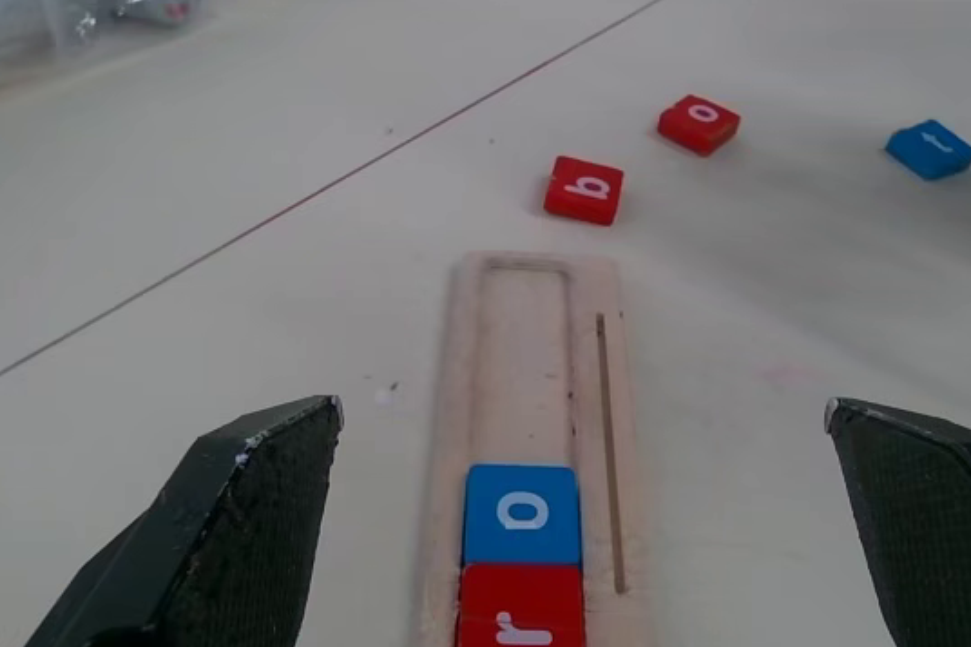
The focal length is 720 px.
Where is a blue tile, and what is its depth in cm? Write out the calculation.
Location: (930, 147)
Opposite edges: (900, 129), (960, 172)
Span in the image = √((960 - 900)² + (172 - 129)²) = 74 px
Actual span ≈ 3.4 cm
Distance from the camera = focal length · actual span / span in the image = 720 · 3.4 / 74 = 33.1 cm
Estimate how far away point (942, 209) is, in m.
0.308
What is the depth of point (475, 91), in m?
0.333
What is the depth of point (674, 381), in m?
0.229
